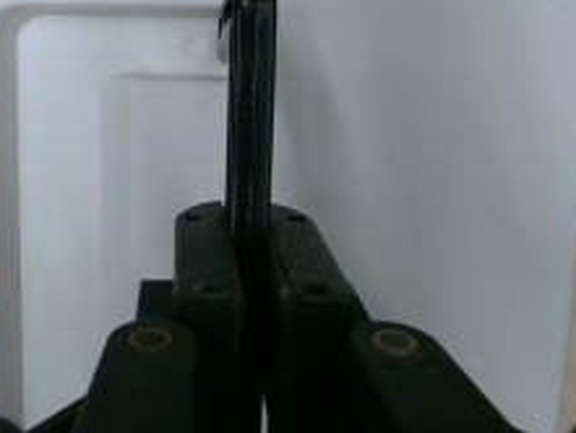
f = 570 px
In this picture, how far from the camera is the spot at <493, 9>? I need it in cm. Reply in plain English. From the viewpoint of this photo, the spot at <493, 9> is 16.0 cm away.
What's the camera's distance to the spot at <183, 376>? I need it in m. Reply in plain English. From the lens, the spot at <183, 376> is about 0.062 m away.
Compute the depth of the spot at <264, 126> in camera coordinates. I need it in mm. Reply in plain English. The camera sees the spot at <264, 126> at a depth of 84 mm.
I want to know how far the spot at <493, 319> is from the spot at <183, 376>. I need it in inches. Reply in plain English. Measured point to point, the spot at <493, 319> and the spot at <183, 376> are 5.3 in apart.
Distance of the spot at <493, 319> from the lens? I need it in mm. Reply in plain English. Relative to the camera, the spot at <493, 319> sits at a depth of 178 mm.
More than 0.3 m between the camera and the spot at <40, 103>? No
